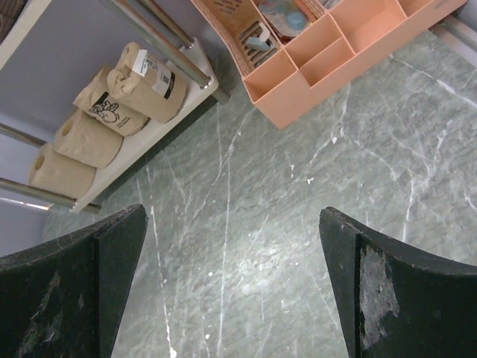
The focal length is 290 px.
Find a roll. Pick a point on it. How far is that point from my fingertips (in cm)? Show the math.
Where the fingertips would meet: pixel (237, 210), depth: about 14.9 cm
Roll: pixel (55, 173), depth: about 65.8 cm
Forward = object depth - fingertip depth = 65.8 - 14.9 = 50.9 cm
Right of the fingertips: about -42.4 cm
Down from the fingertips: about -2.5 cm
Distance = sqrt(forward^2 + right^2 + down^2) = sqrt(50.9^2 + (-42.4)^2 + (-2.5)^2) = 66.3 cm
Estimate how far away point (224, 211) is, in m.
0.528
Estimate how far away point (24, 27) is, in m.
0.410
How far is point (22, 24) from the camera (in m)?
0.409
